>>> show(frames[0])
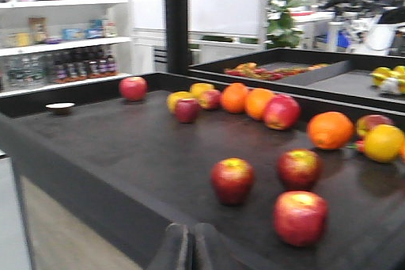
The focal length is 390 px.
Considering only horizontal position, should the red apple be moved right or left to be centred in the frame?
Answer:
left
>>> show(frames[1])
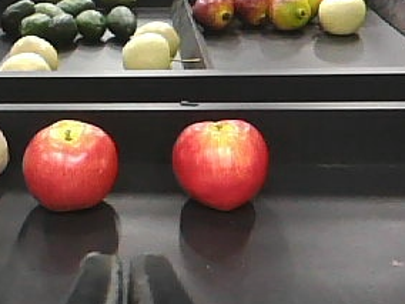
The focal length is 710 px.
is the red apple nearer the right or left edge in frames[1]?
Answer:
left
